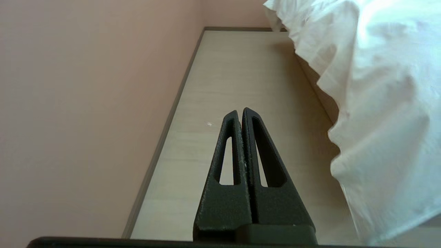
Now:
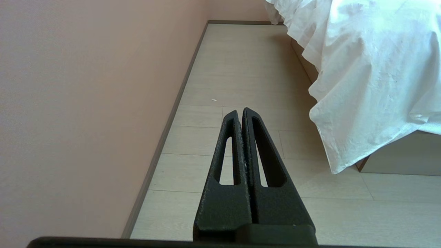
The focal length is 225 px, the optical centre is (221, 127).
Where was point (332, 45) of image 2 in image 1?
[362, 80]
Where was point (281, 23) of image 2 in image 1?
[283, 31]
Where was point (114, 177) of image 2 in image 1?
out of view
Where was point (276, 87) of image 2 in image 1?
[280, 106]
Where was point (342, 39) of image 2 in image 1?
[378, 73]
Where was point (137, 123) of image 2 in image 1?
[107, 177]
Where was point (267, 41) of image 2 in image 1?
[268, 50]
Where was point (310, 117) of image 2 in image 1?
[332, 173]
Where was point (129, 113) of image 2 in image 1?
[92, 171]
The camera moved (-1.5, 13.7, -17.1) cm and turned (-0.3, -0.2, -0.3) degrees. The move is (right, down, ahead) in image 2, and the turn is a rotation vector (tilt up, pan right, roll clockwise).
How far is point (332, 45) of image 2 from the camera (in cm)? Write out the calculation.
Same point in image 1: (362, 80)
Lens distortion: small
With the camera's turn undone = (362, 80) rotated by (0.3, 0.2, 0.3) degrees = (364, 79)
Shift in y = 79 - 45 = 34 px
Pixels from centre = 79 - 127 = -48 px
Depth = (focal length · move down - pixels from centre · move ahead) / shift = (225 · 13.7 - (-48) · (-17.1)) / 34 = (3082.5 - 820.8) / 34 = 2261.7 / 34 = 66.5 cm
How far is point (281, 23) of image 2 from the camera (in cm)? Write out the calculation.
Same point in image 1: (283, 31)
Lens distortion: small
With the camera's turn undone = (283, 31) rotated by (0.3, 0.2, 0.3) degrees = (284, 30)
Shift in y = 30 - 23 = 7 px, too small to triangulate
Depth by eye ≈ 252.8 cm
